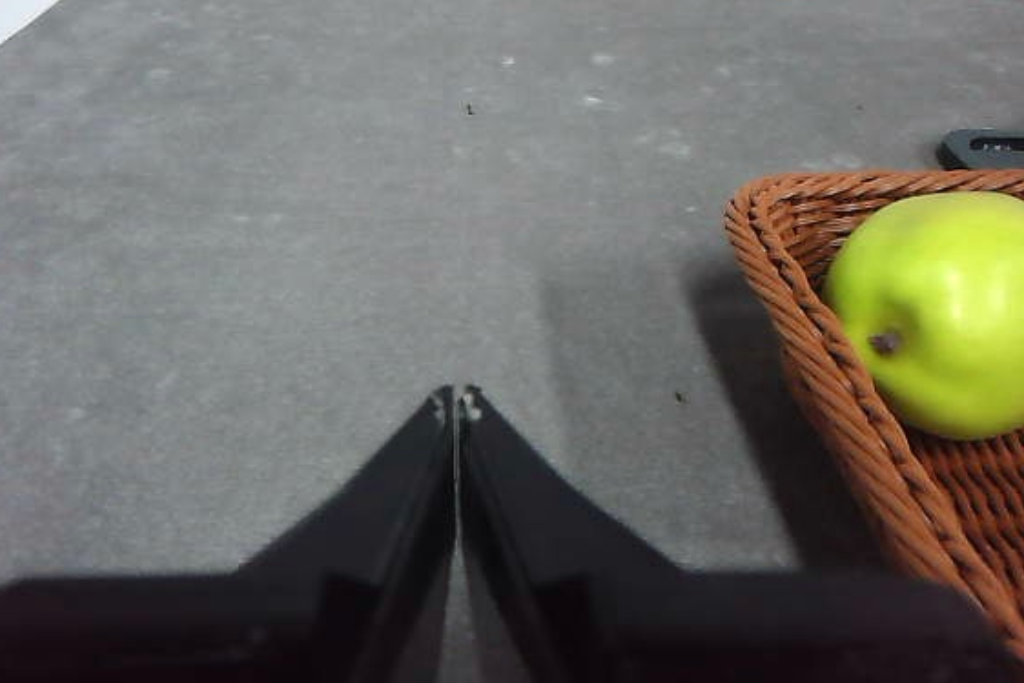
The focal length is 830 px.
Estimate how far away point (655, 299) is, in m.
0.349
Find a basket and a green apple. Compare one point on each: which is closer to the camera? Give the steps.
Basket: pixel (942, 501), depth: about 18.1 cm
Green apple: pixel (926, 281), depth: about 23.1 cm
Compare the depths: 18.1 < 23.1
Closer to the camera: basket
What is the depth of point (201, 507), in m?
0.261
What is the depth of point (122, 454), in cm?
28.0
